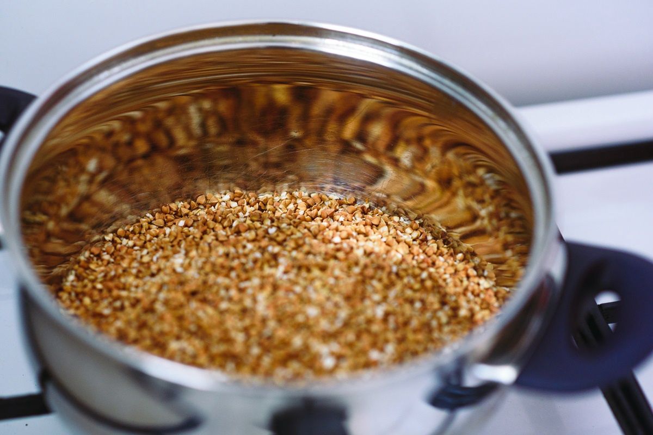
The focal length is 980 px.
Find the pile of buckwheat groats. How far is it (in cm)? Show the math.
Pixel: (278, 284)
Opposite edges: (63, 281), (507, 291)
Size in pixels = √((507 − 63)² + (291 − 281)²) = 444 px
Actual size ≈ 17.0 cm
Depth = focal length × actual size / size in pixels = 980 × 17.0 / 444 = 37.5 cm
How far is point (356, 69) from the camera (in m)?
0.38
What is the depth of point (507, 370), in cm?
30.5
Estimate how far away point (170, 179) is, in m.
0.41
